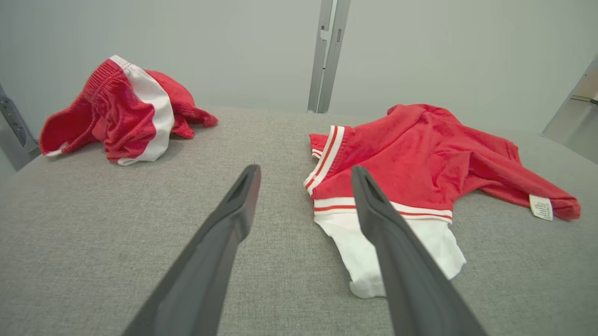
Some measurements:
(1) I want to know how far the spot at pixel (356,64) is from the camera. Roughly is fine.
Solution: 0.73m
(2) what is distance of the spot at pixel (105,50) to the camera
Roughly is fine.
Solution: 0.65m
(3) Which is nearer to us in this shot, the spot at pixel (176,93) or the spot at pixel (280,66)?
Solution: the spot at pixel (176,93)
